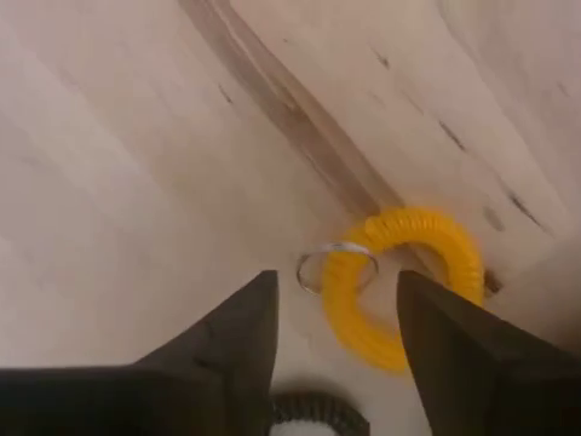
The range from the camera to the spot at pixel x=88, y=309 is 5 inches.
In this image, the depth of the spot at pixel x=398, y=372 is roughly 5 inches.
In this image, the depth of the spot at pixel x=345, y=67 is roughly 4 inches.
From the spot at pixel x=312, y=47 to the spot at pixel x=88, y=309 it is 4 inches.
